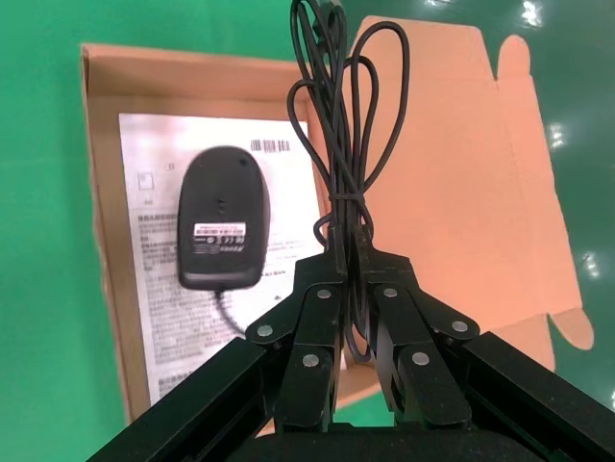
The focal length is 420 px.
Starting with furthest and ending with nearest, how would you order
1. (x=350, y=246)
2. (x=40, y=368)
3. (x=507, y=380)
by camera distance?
(x=40, y=368) > (x=350, y=246) > (x=507, y=380)

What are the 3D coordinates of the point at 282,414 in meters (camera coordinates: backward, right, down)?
(-0.075, -0.005, 0.033)

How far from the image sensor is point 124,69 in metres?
0.269

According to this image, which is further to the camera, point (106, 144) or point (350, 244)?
point (106, 144)

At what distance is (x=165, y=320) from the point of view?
283 mm

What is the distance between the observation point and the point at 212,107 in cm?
32.7

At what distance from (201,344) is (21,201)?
0.467 feet

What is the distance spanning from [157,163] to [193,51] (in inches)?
3.94

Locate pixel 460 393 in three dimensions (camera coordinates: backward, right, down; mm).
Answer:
(-77, 29, 31)

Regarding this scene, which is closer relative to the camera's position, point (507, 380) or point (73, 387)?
point (507, 380)

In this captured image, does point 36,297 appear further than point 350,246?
Yes

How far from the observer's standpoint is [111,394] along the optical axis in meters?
0.262

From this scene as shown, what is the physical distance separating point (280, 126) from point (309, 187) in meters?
0.057

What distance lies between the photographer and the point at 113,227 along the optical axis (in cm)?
27.8

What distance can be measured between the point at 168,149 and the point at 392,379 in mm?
260

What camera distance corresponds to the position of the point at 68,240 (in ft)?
0.875

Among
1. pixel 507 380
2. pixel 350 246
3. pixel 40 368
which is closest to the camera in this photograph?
pixel 507 380

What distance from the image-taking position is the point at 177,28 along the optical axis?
33.0 centimetres

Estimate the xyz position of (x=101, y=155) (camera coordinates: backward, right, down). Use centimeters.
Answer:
(-28.3, -13.7, -5.0)

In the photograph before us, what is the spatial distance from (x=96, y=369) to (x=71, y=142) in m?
0.146

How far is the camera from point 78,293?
26.4 cm

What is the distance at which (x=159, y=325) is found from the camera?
0.281 meters

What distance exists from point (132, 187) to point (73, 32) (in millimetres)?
114
